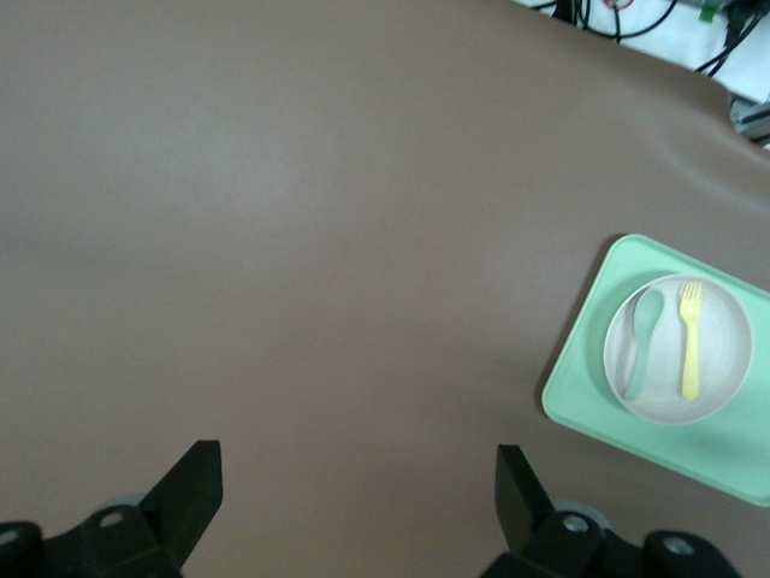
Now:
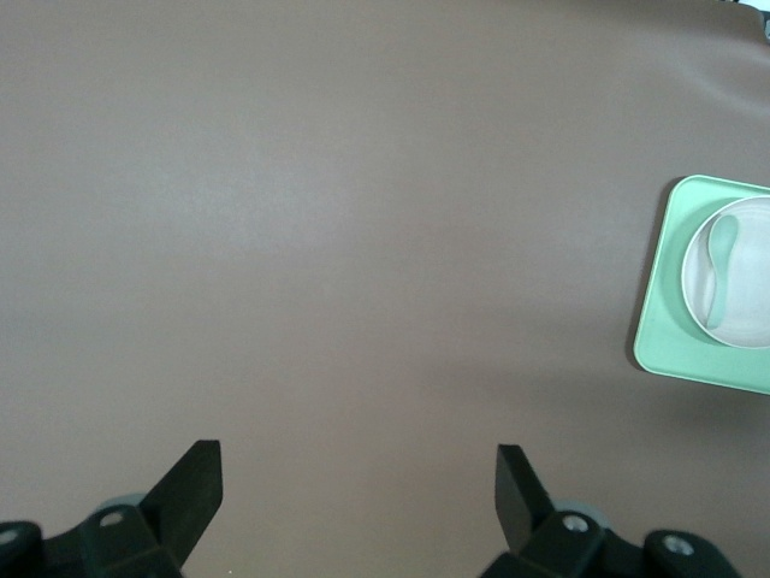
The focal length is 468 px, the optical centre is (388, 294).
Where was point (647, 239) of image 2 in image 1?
[579, 287]
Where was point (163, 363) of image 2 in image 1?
[54, 303]
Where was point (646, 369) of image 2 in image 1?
[549, 415]
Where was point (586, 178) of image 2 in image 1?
[532, 213]
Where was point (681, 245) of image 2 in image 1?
[612, 306]
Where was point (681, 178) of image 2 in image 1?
[623, 235]
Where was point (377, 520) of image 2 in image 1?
[247, 513]
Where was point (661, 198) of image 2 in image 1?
[600, 249]
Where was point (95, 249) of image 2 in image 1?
[3, 166]
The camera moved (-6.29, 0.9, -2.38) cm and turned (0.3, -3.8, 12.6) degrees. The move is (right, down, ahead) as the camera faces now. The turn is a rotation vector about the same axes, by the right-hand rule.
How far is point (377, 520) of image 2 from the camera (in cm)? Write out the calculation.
Same point in image 1: (247, 513)
Lens distortion: small
Without the rotation = (247, 513) rotated by (-0.3, 3.8, -12.6) degrees = (330, 535)
Parallax in x = 330 - 377 = -47 px
Pixels from centre = 330 - 388 = -58 px
Depth = (focal length * move right - pixels from centre * move ahead) / parallax = (468 * (-6.29) - (-58) * (-2.38)) / (-47) = (-2943.72 - 138.04) / (-47) = -3081.76 / (-47) = 65.6 cm
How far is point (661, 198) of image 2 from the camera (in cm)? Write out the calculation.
Same point in image 1: (600, 249)
Lens distortion: small
Without the rotation = (600, 249) rotated by (-0.3, 3.8, -12.6) degrees = (623, 200)
Parallax in x = 623 - 661 = -38 px
Pixels from centre = 623 - 388 = 235 px
Depth = (focal length * move right - pixels from centre * move ahead) / parallax = (468 * (-6.29) - 235 * (-2.38)) / (-38) = (-2943.72 - (-559.3)) / (-38) = -2384.42 / (-38) = 62.7 cm
